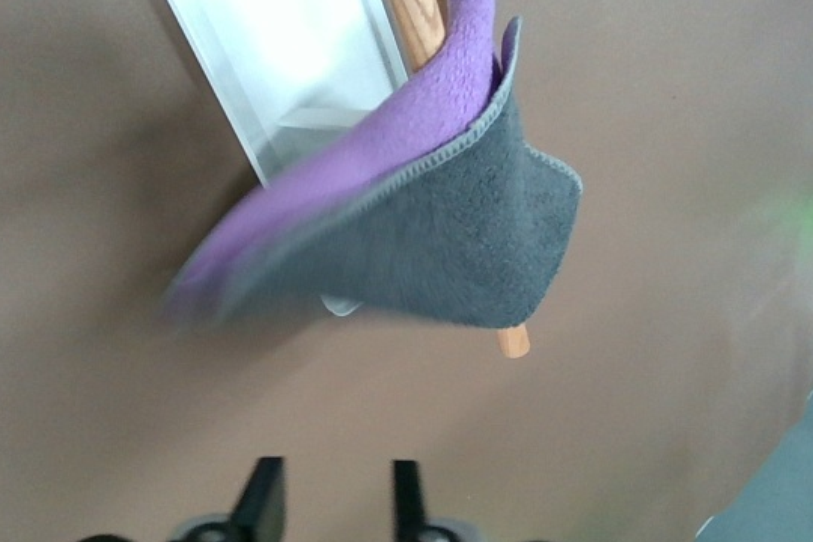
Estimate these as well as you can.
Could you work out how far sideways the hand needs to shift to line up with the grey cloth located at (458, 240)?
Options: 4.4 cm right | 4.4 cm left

4.4 cm right

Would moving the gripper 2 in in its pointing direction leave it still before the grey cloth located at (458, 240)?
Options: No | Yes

Yes

